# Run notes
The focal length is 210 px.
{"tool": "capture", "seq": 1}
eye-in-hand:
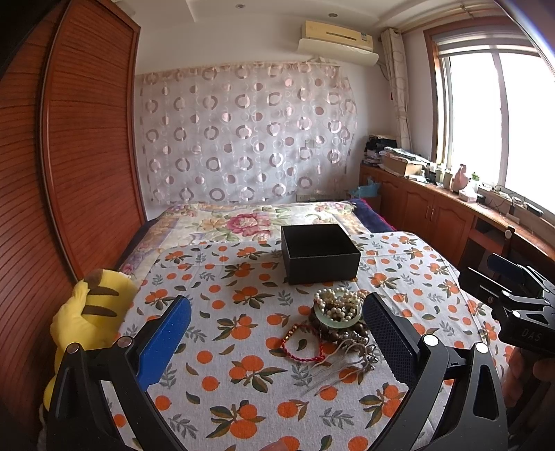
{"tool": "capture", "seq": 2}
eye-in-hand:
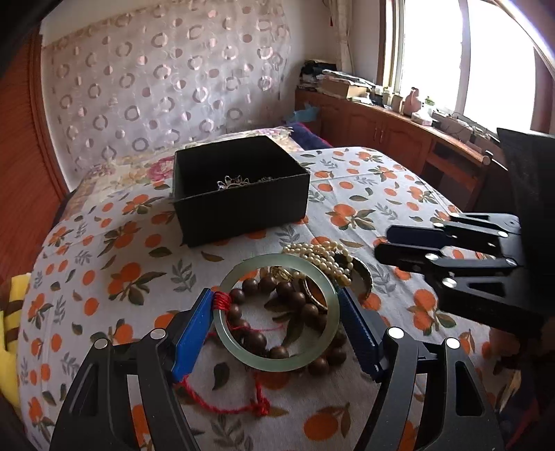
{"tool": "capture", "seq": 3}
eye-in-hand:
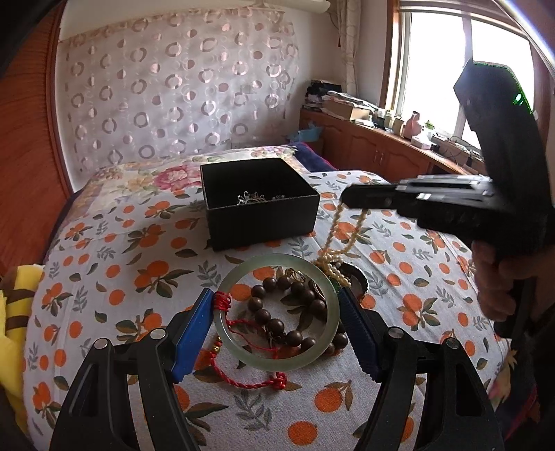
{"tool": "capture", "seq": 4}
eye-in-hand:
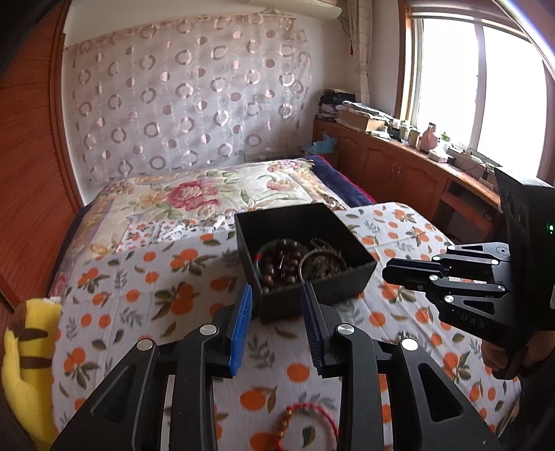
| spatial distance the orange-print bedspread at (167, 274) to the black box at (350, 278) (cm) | 22.5 |
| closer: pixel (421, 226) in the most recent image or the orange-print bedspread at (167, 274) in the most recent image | orange-print bedspread at (167, 274) in the most recent image |
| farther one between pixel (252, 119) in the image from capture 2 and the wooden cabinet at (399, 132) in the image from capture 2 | pixel (252, 119) in the image from capture 2 |
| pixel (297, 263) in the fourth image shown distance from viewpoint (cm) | 24.6 |
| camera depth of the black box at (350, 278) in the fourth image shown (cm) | 20.2 |
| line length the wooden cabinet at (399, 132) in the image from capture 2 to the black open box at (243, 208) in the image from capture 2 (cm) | 138.1 |
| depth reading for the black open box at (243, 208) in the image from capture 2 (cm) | 19.1 |
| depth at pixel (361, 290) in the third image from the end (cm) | 16.8 |
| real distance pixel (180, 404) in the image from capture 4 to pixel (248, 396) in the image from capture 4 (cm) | 14.2 |
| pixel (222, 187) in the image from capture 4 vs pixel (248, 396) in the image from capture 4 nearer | pixel (248, 396) in the image from capture 4 |
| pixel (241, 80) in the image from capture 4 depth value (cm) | 152.1 |
